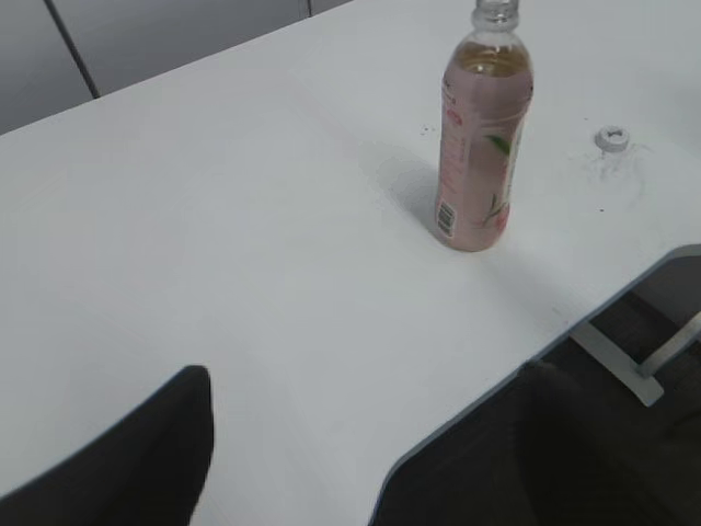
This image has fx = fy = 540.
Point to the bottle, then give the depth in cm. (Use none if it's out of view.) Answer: (x=482, y=132), 37.6 centimeters
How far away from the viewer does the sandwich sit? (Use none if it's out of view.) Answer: none
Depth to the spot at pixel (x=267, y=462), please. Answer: approx. 35.7 centimeters
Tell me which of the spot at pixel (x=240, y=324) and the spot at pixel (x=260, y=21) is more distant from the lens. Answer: the spot at pixel (x=260, y=21)
